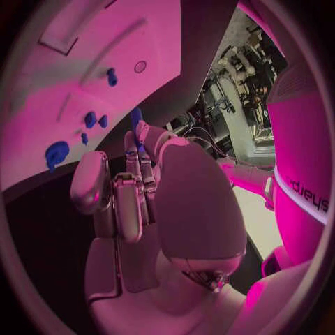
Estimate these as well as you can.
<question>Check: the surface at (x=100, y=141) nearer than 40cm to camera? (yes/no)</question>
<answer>Yes</answer>
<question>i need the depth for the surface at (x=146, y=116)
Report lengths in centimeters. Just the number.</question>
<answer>33.3</answer>
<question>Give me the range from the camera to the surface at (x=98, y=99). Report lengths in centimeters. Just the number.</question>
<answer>12.3</answer>
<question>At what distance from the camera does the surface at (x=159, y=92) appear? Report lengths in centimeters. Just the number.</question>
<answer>23.5</answer>
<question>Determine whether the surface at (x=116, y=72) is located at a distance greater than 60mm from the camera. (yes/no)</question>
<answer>Yes</answer>
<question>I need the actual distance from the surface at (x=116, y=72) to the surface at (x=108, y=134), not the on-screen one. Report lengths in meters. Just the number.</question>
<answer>0.199</answer>
